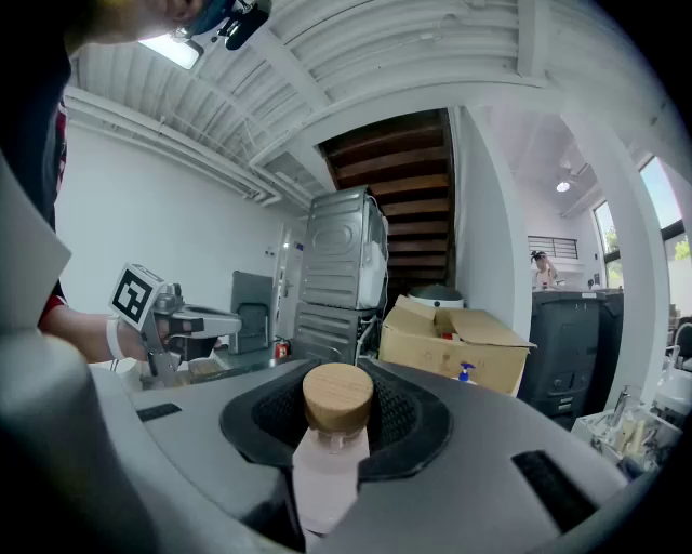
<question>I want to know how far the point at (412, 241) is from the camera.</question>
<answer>2.08 meters</answer>
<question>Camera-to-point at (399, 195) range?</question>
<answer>1.67 meters</answer>
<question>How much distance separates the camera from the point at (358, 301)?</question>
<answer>0.98 meters</answer>
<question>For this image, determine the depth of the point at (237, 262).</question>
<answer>2.03 meters</answer>
